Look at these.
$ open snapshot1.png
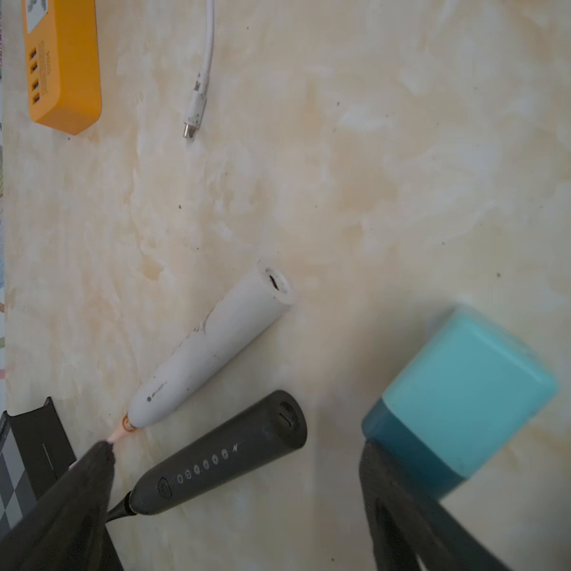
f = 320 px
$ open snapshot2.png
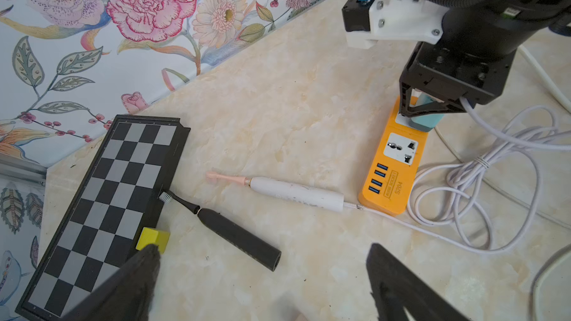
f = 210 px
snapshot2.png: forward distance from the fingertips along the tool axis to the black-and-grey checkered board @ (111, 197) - 21.0 cm
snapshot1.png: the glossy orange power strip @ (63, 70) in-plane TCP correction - left: 12.0 cm, up: 10.8 cm
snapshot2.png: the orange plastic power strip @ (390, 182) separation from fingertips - 23.0 cm
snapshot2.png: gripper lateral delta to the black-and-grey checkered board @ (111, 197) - left: 25.2 cm
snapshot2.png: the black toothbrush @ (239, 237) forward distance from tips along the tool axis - 13.9 cm
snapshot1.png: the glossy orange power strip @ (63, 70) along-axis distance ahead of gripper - 19.3 cm
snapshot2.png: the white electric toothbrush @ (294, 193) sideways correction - right: 4.3 cm
